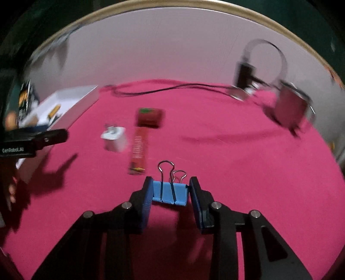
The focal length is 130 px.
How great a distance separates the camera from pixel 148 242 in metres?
0.100

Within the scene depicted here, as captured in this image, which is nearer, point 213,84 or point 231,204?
point 231,204

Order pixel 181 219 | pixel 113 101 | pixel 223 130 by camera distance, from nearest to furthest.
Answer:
1. pixel 181 219
2. pixel 223 130
3. pixel 113 101

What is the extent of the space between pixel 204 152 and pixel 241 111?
6.07 inches

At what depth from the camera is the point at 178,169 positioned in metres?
0.160

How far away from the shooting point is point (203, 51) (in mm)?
307

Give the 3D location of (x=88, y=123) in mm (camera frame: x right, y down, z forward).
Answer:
(-173, -46, 235)

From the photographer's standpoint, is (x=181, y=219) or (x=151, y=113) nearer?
(x=181, y=219)

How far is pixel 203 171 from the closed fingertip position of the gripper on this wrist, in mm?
48

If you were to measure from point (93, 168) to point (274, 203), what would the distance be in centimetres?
24.1

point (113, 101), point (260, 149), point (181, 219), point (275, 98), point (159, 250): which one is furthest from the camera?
point (275, 98)

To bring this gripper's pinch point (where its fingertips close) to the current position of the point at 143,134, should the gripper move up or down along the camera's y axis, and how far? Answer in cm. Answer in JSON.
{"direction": "up", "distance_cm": 5.1}

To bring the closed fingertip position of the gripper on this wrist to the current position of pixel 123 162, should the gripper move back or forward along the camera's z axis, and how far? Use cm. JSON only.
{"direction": "forward", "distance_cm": 3.9}

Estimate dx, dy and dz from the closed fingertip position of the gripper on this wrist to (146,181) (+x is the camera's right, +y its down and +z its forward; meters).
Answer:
(-0.022, -0.006, -0.020)

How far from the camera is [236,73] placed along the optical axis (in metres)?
0.345

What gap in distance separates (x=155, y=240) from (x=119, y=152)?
4.95 inches

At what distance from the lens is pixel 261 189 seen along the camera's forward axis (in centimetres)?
13.1

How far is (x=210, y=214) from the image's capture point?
0.072m

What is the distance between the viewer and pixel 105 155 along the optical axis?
0.577 feet

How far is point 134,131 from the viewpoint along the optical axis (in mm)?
211

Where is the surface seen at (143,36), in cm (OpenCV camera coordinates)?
(-7.9, -30.6, 27.5)

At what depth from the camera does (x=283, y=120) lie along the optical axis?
0.699 ft

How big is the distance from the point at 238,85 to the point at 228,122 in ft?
0.440

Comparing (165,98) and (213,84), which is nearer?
(165,98)

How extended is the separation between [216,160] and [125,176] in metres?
0.118

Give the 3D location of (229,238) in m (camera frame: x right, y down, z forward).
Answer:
(0.028, 0.045, 0.048)

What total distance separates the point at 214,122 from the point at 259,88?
11.89 inches
